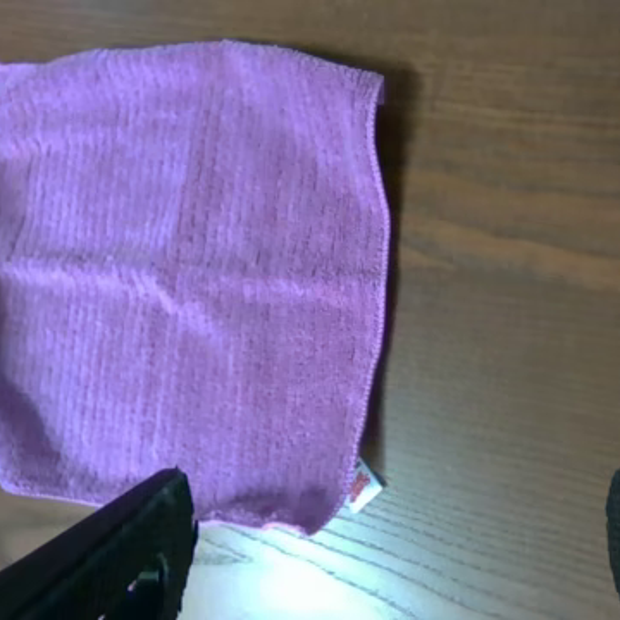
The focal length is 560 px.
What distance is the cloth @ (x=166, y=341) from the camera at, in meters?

The camera is 0.333 meters from the cloth @ (x=166, y=341).

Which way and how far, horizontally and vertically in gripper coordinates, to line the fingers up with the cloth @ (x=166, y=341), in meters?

In the gripper's frame, pointing the fingers straight at the cloth @ (x=166, y=341) calls for a shift of 0.137 meters left and 0.086 meters down.

